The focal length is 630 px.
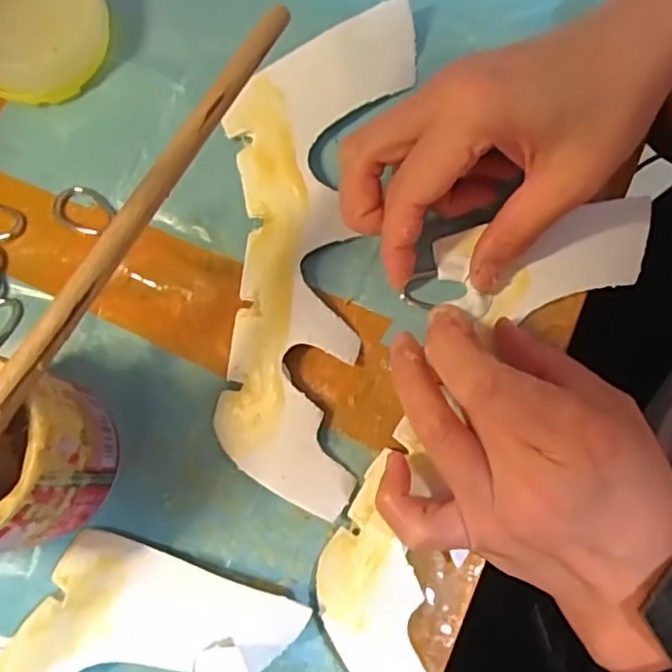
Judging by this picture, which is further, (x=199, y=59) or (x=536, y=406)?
(x=199, y=59)

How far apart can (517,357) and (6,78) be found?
0.249 m

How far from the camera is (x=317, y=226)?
0.274 metres

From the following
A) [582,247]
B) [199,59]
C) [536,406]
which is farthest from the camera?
[199,59]

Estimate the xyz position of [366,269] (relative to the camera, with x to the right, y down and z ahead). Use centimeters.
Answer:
(1.4, -2.9, 27.6)

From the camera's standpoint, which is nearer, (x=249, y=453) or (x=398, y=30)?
(x=249, y=453)

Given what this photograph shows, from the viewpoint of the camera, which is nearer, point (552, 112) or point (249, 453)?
point (552, 112)

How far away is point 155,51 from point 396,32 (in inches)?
4.48

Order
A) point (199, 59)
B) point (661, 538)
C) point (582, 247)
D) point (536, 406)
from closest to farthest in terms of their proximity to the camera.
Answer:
1. point (536, 406)
2. point (661, 538)
3. point (582, 247)
4. point (199, 59)

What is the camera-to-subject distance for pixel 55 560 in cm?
25.1

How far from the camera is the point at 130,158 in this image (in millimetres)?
288

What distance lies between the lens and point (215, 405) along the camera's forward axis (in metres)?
0.260

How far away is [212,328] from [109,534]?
0.090m

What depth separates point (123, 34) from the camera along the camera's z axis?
0.981 ft

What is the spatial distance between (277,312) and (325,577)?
106mm

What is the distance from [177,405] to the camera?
26.2 cm

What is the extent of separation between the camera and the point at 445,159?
0.227 meters

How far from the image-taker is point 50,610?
23.8 cm

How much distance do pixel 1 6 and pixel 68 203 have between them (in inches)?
3.45

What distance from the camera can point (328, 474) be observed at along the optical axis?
0.829ft

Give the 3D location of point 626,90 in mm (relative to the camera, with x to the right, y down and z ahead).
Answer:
(102, -87, 218)

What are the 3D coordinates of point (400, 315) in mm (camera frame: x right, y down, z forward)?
(28, -9, 273)

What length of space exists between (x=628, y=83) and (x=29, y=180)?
0.251m
